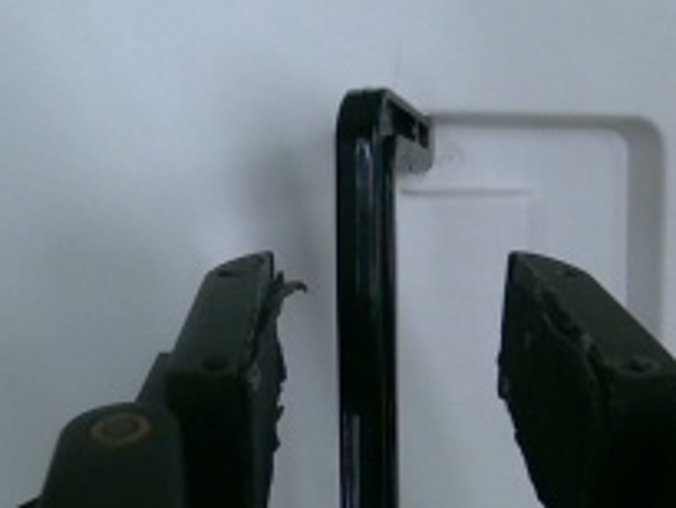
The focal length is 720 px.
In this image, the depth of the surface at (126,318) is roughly 12.3 cm.
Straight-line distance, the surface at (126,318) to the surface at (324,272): 3.9 cm.
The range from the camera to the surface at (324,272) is 14.0 cm.
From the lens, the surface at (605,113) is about 15.3 cm away.
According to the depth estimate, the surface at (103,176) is 13.3 cm from the camera.
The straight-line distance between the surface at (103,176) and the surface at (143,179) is 0.7 cm.
